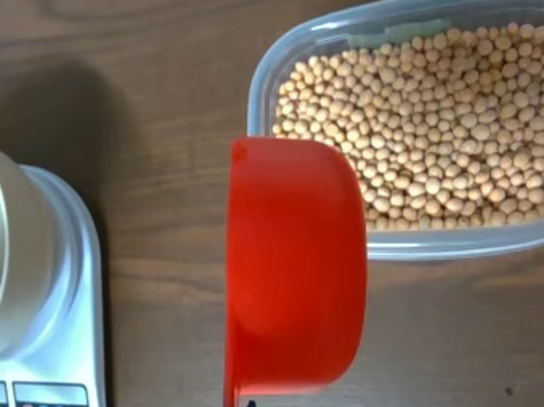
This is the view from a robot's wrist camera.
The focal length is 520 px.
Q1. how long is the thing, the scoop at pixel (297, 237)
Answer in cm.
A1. 5.2 cm or so.

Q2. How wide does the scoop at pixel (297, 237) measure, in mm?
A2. 27 mm, roughly.

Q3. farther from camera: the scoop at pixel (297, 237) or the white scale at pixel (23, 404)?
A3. It would be the white scale.

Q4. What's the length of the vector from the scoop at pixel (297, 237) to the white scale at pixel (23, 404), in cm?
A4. My estimate is 33.9 cm.

